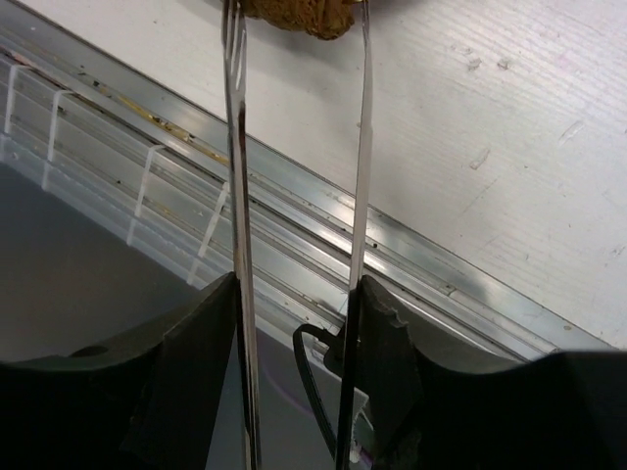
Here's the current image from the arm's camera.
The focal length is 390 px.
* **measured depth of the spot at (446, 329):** 0.268m.
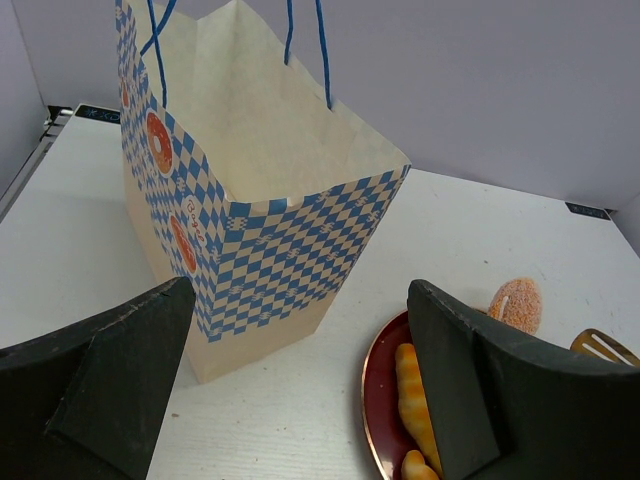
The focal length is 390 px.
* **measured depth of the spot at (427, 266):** 0.620m.
